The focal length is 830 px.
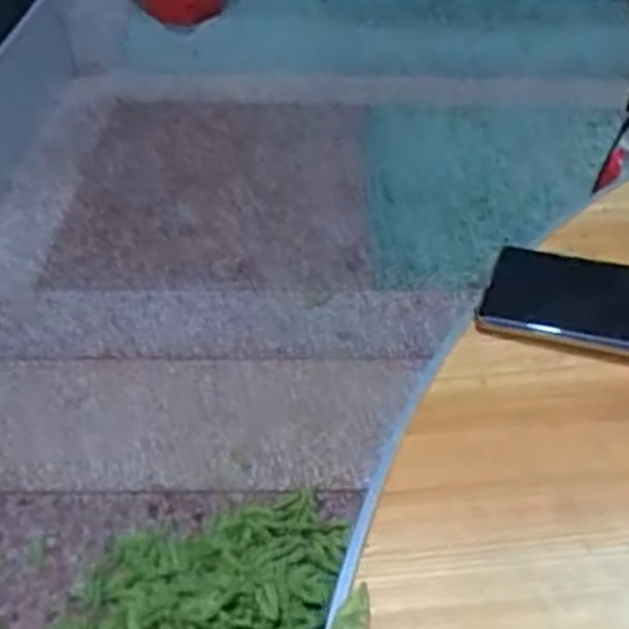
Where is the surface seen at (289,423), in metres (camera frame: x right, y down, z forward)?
(-0.042, 0.187, 1.429)

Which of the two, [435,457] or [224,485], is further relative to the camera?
[224,485]

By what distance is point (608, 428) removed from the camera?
0.40 meters

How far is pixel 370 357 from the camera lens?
159.2 cm

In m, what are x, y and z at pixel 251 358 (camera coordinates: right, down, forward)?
(-0.115, 0.083, 1.564)

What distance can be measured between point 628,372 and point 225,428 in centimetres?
107.0

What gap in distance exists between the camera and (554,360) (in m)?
0.44

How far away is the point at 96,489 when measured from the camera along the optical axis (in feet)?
4.45

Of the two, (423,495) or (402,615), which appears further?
(423,495)

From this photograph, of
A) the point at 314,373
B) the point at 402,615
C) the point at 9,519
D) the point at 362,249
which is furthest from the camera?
the point at 362,249

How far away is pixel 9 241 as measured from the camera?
1892 millimetres

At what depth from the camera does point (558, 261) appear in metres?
0.49

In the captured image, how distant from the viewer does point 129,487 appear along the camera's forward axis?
1.36m

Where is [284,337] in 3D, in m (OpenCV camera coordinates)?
(-0.056, 0.044, 1.608)

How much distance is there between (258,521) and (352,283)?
663 millimetres

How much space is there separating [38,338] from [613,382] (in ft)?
4.54

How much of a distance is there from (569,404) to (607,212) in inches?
7.36

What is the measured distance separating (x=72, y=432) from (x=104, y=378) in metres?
0.13

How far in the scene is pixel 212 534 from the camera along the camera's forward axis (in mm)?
1260

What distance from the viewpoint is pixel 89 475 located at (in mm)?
1367

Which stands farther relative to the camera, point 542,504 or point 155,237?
point 155,237

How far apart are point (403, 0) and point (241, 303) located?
1.20 metres

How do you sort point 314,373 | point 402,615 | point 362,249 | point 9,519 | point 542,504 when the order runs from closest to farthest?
point 402,615 < point 542,504 < point 9,519 < point 314,373 < point 362,249
